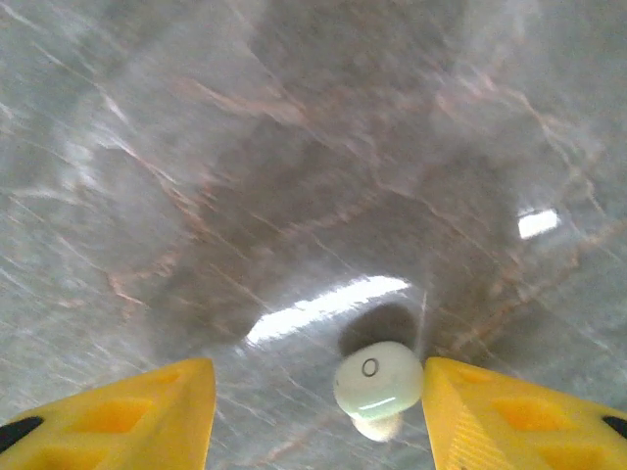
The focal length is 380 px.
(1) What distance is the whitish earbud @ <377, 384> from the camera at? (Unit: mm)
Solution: 87 mm from the camera.
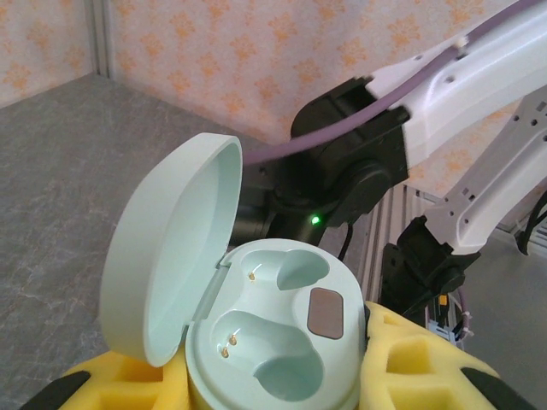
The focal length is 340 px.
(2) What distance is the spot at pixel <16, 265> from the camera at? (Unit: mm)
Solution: 407 mm from the camera.
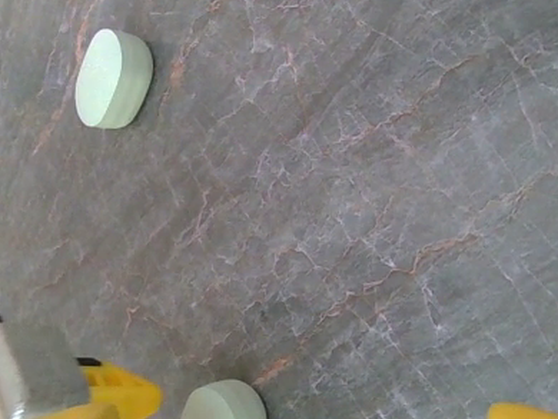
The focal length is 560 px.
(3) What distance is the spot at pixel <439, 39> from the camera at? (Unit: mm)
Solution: 208 mm from the camera.
